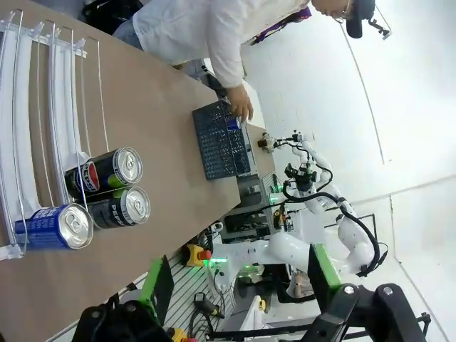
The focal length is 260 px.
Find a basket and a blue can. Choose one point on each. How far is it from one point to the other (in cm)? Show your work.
Basket: at (217, 142), depth ≈ 95.2 cm
Blue can: at (53, 226), depth ≈ 23.2 cm
Offset in the image plane ≈ 24.6 cm
Depth offset = 95.2 - 23.2 = 72.0 cm
Distance = sqrt(offset in the image plane^2 + depth offset^2) = sqrt(24.6^2 + 72.0^2) = 76.1 cm
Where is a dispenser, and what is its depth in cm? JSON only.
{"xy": [43, 107], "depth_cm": 35.1}
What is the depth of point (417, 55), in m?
3.25
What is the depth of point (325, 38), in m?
3.80
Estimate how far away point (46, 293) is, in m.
0.30
